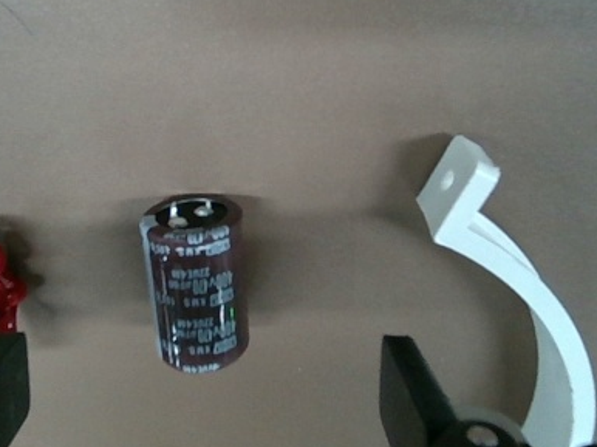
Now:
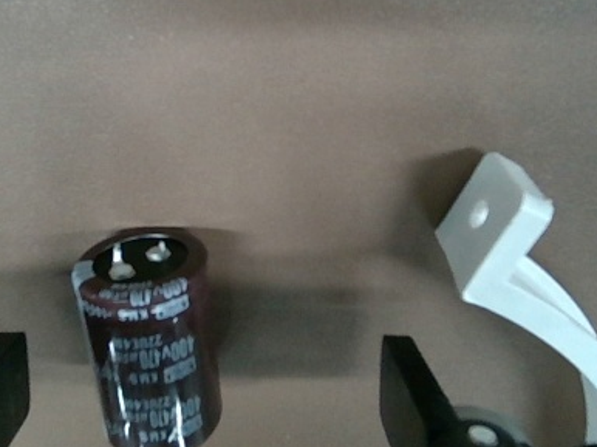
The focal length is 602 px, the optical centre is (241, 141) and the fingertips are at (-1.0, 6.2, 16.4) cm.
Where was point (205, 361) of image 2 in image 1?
[239, 295]
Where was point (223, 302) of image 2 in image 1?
[252, 251]
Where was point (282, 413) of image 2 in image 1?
[295, 345]
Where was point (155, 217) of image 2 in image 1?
[200, 186]
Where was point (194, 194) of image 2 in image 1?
[230, 167]
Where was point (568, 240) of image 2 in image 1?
[518, 206]
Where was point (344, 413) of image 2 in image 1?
[344, 343]
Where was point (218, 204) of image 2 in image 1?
[249, 176]
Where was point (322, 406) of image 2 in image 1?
[327, 337]
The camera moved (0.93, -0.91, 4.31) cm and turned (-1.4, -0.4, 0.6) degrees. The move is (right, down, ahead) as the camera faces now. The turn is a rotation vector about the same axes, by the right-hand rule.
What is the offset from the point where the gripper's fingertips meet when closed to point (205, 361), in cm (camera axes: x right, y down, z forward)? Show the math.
In image 1: (239, 295)
Lens distortion: small
Without the rotation = (239, 295) rotated by (1.4, 0.4, -0.6) degrees = (245, 279)
Shift in y = 279 - 361 = -82 px
Pixels from centre = 279 - 141 = 138 px
Depth = (focal length * move down - pixels from centre * move ahead) / shift = (602 * (-0.91) - 138 * 4.31) / (-82) = (-547.82 - 594.78) / (-82) = -1142.6 / (-82) = 13.9 cm
Right of the camera = (x - centre x) * depth / focal length = (205 - 241) * 13.9 / 602 = -0.8 cm
Down from the camera = (y - centre y) * depth / focal length = (361 - 141) * 13.9 / 602 = 5.1 cm
From the fingertips = (right, down, depth) - fingertips = (-0.8, 5.1, 13.9) - (-1.0, 6.2, 16.4) = (0.2, -1.1, -2.5) cm
Between the fingers? maybe
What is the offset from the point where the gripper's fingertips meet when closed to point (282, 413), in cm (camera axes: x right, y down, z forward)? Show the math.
In image 1: (295, 345)
Lens distortion: small
Without the rotation = (295, 345) rotated by (1.4, 0.4, -0.6) degrees = (301, 328)
Shift in y = 328 - 413 = -85 px
Pixels from centre = 328 - 141 = 187 px
Depth = (focal length * move down - pixels from centre * move ahead) / shift = (602 * (-0.91) - 187 * 4.31) / (-85) = (-547.82 - 805.97) / (-85) = -1353.79 / (-85) = 15.9 cm
Right of the camera = (x - centre x) * depth / focal length = (282 - 241) * 15.9 / 602 = 1.1 cm
Down from the camera = (y - centre y) * depth / focal length = (413 - 141) * 15.9 / 602 = 7.2 cm
From the fingertips = (right, down, depth) - fingertips = (1.1, 7.2, 15.9) - (-1.0, 6.2, 16.4) = (2.1, 1.0, -0.5) cm
Between the fingers? maybe
